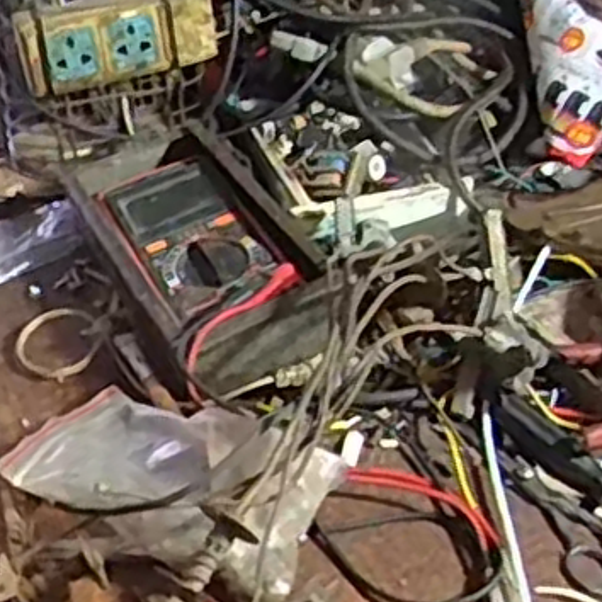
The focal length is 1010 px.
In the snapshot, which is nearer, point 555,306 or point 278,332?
point 278,332

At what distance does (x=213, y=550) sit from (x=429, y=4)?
562 mm

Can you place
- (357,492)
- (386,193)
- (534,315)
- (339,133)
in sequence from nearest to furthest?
1. (357,492)
2. (534,315)
3. (386,193)
4. (339,133)

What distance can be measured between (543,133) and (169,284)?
0.339 m

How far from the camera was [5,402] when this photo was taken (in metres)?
0.570

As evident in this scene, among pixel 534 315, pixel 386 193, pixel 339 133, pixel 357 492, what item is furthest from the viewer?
pixel 339 133

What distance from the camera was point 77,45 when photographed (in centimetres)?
66.9

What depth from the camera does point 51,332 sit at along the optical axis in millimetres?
617

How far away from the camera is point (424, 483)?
1.752 feet

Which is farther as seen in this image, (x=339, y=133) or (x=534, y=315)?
(x=339, y=133)

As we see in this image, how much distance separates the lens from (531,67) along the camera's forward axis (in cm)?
77.0

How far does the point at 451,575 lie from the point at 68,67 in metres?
0.412

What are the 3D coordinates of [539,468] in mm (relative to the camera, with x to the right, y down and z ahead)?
(128, 89, 548)

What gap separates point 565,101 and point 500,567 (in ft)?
1.216

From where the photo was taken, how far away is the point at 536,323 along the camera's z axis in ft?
1.996

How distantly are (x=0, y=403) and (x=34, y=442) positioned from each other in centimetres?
9.9

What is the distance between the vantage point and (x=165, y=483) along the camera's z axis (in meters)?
0.493

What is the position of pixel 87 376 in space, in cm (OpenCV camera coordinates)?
(-12.4, 4.4, 58.8)

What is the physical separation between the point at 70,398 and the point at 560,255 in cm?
31.7

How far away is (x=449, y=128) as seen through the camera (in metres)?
0.730

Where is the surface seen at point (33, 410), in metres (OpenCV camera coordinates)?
(-0.149, 0.061, 0.564)

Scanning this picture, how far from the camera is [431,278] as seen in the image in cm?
59.5

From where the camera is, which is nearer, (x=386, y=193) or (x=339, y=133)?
(x=386, y=193)
